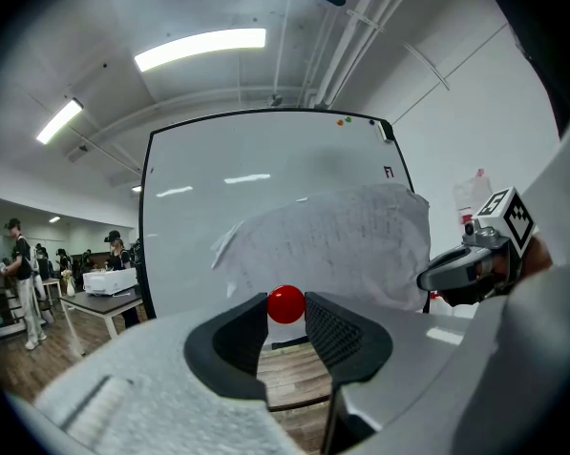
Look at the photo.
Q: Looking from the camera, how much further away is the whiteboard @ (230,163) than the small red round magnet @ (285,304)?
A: 294 mm behind.
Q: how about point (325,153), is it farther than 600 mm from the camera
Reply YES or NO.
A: NO
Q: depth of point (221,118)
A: It's roughly 404 mm from the lens.
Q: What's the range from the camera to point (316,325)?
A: Depth: 86 mm.
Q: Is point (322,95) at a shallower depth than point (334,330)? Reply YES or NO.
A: NO
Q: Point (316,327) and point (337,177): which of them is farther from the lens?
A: Farther: point (337,177)
